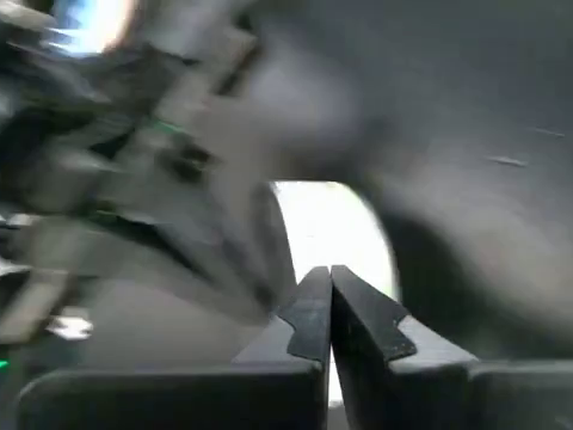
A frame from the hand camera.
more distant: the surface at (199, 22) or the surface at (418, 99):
the surface at (418, 99)
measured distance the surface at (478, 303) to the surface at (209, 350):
16.7 centimetres
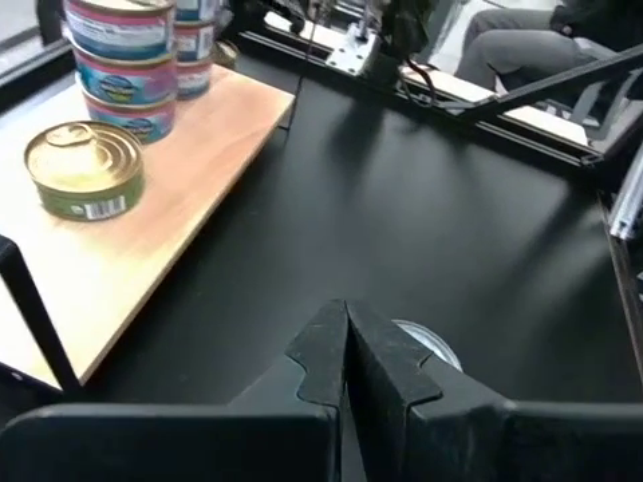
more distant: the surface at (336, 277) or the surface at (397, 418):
the surface at (336, 277)
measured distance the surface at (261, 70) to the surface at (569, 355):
52.8 centimetres
